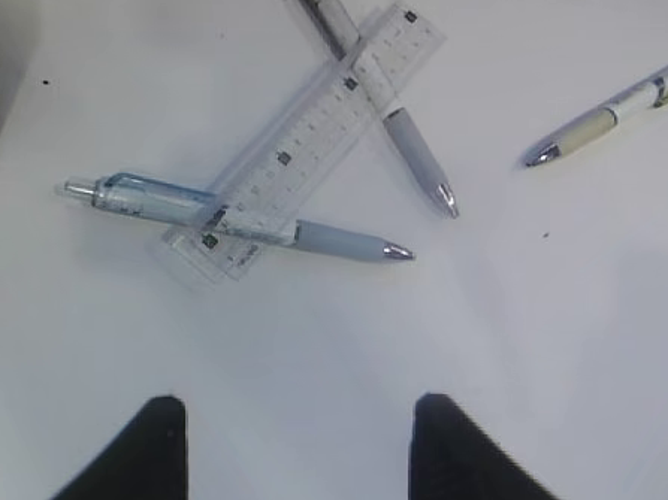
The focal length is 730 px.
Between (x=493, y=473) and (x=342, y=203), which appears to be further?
(x=342, y=203)

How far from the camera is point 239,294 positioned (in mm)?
302

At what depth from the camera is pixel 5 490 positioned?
0.256 meters

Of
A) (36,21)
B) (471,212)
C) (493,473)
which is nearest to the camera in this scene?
(493,473)

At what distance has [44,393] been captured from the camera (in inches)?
10.58

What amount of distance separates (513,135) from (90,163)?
20.0 cm

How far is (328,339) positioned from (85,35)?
0.168 meters

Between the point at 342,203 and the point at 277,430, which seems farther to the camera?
the point at 342,203

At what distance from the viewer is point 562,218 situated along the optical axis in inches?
14.20

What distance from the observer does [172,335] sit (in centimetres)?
28.9

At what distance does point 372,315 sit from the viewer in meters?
0.317

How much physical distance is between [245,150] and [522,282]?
140mm

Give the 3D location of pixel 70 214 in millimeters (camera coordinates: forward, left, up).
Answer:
(290, 106, 14)

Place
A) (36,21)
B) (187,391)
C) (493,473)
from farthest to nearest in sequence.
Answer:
1. (36,21)
2. (187,391)
3. (493,473)

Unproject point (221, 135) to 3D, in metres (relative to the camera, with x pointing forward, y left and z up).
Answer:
(0.320, 0.049, 0.050)

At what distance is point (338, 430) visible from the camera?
299mm

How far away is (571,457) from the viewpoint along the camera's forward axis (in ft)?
1.074

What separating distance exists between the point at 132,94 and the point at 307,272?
0.107m

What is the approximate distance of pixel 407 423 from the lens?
0.308m

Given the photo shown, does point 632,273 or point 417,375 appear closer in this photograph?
point 417,375

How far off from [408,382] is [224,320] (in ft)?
0.271

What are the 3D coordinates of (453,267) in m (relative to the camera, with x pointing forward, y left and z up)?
(0.335, -0.054, -0.008)

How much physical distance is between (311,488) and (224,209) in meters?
0.117
